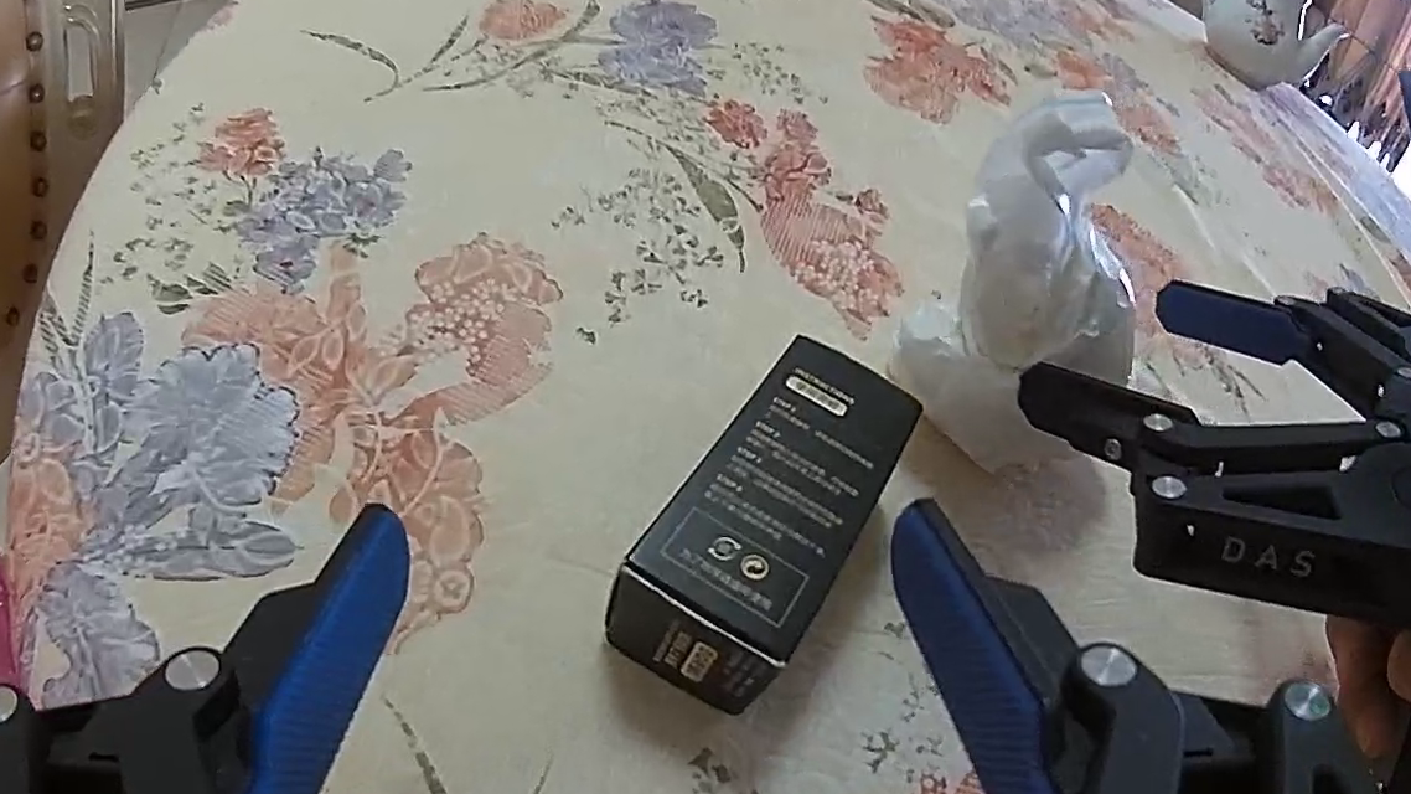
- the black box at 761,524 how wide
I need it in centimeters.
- 3.8 cm.
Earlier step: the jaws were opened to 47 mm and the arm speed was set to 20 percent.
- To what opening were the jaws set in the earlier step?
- The jaws were opened to 47 mm.
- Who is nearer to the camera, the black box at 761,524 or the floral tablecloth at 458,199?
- The black box.
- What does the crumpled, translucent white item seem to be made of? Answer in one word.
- Plastic
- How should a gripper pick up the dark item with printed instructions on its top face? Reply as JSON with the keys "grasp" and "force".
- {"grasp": "close the jaws on its two long opposite sides", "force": "gentle, so the sides aren't crushed"}
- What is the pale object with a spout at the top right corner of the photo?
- A teapot
